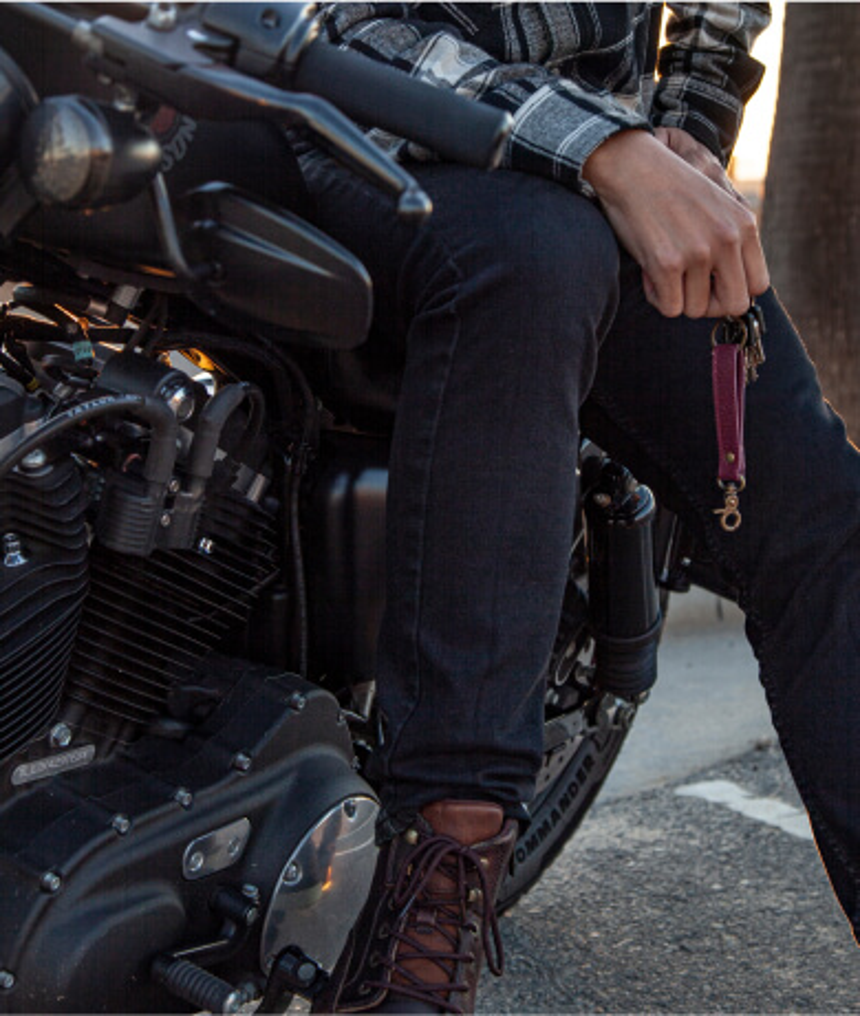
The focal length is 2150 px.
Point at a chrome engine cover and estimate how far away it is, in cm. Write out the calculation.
Location: (323, 884)
Opposite edges: (267, 970), (367, 798)
Apparent size = sqrt((367 - 267)**2 + (970 - 798)**2) = 199 px
Physical size ~ 12.5 cm
Depth = focal length * physical size / apparent size = 2150 * 12.5 / 199 = 135.1 cm
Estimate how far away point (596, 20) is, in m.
1.29
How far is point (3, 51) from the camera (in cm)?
110.6
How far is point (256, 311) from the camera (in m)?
1.10
